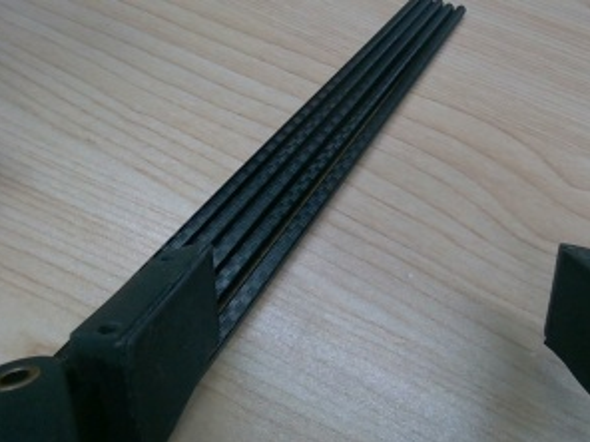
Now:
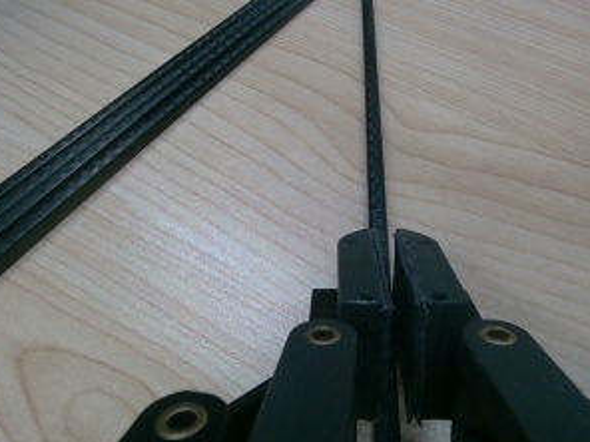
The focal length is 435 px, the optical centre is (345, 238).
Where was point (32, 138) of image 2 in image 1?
[164, 197]
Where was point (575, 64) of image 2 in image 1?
out of view
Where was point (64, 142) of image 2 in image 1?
[211, 204]
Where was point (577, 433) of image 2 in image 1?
on the gripper
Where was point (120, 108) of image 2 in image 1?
[263, 163]
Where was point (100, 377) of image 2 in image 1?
out of view
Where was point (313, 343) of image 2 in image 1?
on the gripper
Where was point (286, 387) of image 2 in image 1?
on the gripper
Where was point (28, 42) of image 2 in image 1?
[128, 80]
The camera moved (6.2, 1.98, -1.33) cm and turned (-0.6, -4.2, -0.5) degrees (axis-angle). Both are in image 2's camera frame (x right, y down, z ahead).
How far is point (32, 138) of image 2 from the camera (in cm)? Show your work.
Match in image 1: (164, 197)
Lens distortion: small
Corrected for the turn = (164, 197) rotated by (0.6, 4.2, 0.5) degrees = (201, 192)
Parallax in x = 201 - 32 = 169 px
Pixels from centre = 201 - 345 = -144 px
Depth = (focal length × move right - pixels from centre × move ahead) / parallax = (435 × 6.2 - (-144) × (-1.33)) / 169 = (2697 - 191.52) / 169 = 2505.48 / 169 = 14.8 cm
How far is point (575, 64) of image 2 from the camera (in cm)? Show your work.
Match in image 1: out of view, so can't triangulate
Depth ≈ 15.9 cm
